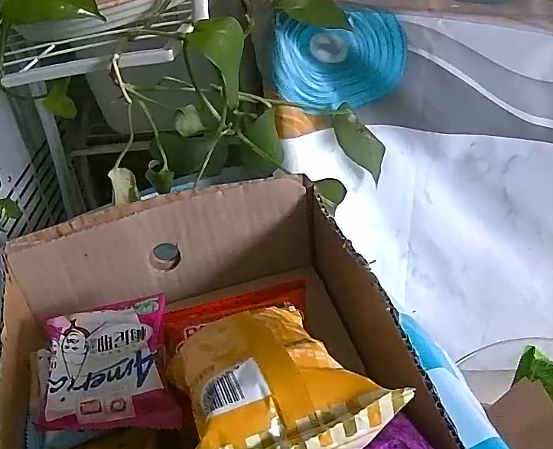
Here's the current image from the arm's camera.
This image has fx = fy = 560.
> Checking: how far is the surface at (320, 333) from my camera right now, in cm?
Maybe 32.7 centimetres.
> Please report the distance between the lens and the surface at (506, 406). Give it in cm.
Roughly 42.8 centimetres.
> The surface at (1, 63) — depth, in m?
0.339 metres.
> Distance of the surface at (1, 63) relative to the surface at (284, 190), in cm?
That's roughly 20.9 centimetres.
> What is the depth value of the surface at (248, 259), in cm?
35.8 centimetres, roughly.
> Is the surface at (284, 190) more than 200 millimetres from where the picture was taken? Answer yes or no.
yes
